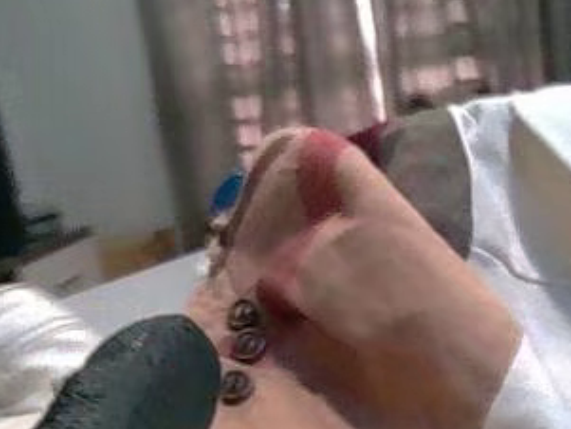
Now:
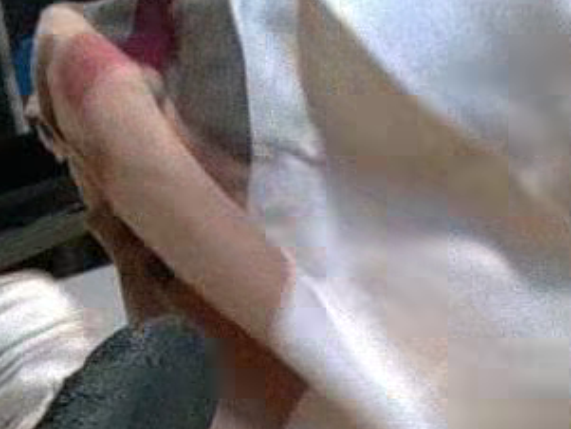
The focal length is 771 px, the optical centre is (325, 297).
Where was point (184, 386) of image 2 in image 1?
on the gripper
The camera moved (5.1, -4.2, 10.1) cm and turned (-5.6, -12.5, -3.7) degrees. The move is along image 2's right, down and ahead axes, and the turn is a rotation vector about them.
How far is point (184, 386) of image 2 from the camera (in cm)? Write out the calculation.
Same point in image 1: it moves with the camera, so can't triangulate
Estimated depth ≈ 9.0 cm
